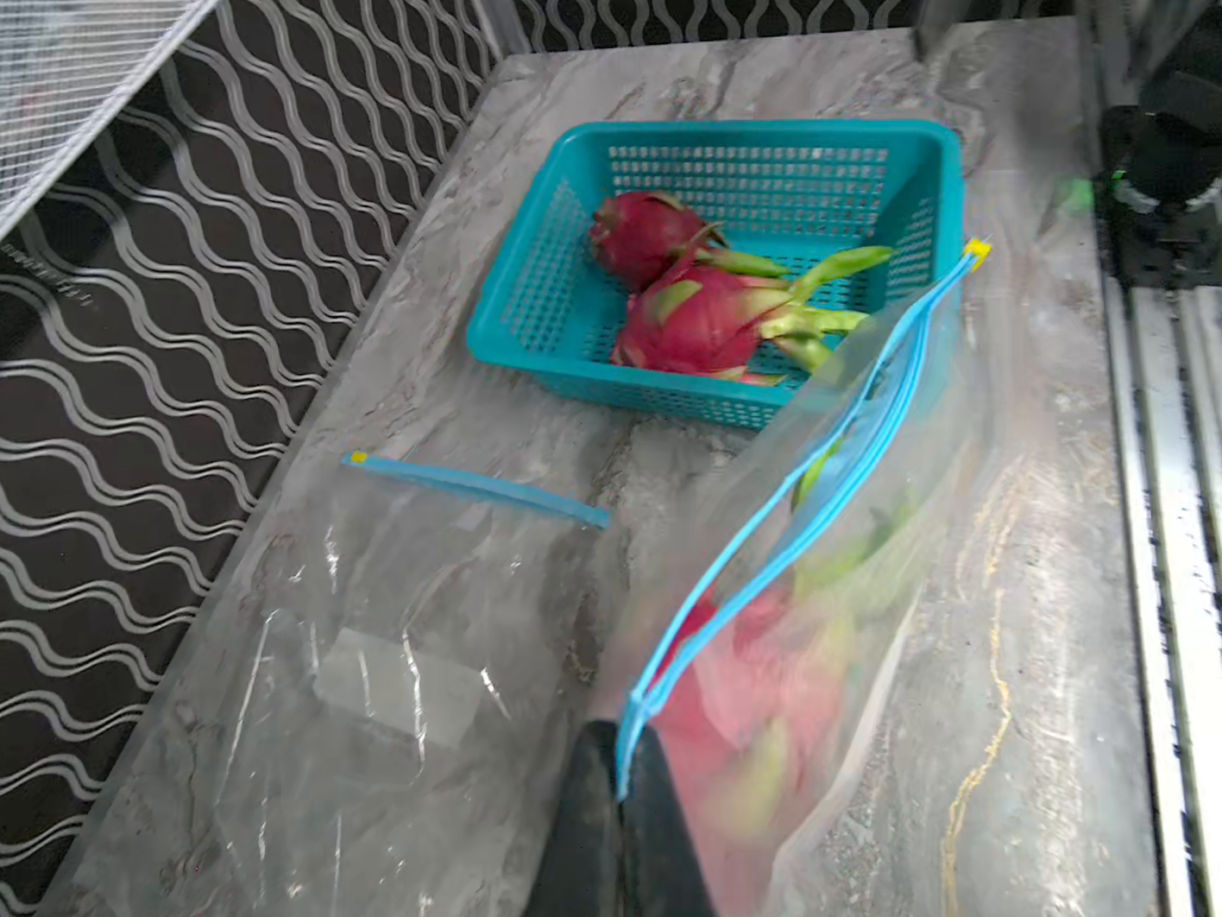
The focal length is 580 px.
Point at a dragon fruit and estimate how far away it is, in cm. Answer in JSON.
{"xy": [702, 322], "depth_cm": 43.9}
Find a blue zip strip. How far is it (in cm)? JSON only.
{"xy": [488, 488], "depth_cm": 51.6}
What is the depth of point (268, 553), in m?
0.540
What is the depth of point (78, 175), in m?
0.437
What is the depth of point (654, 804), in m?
0.074
